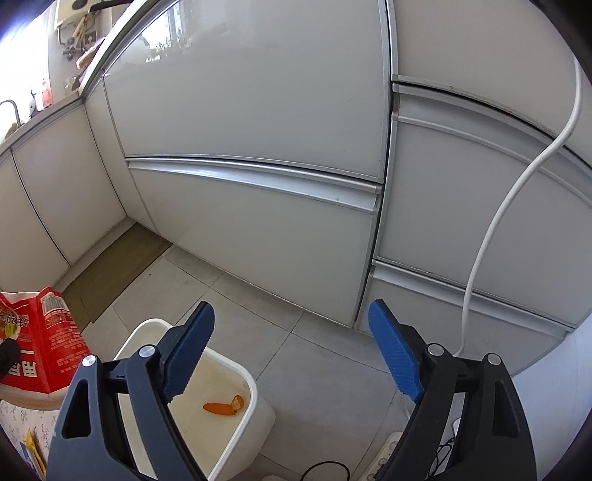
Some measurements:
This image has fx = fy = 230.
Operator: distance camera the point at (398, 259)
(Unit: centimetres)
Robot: Somewhere near 27.2 centimetres.
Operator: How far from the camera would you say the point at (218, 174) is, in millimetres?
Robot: About 356 millimetres from the camera.
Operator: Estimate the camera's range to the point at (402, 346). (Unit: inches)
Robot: It's roughly 2.9 inches from the lens.
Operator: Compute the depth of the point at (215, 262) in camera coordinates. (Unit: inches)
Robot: Maybe 23.8 inches.
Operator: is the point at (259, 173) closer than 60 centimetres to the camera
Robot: Yep
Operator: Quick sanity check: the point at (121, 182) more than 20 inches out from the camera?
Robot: Yep
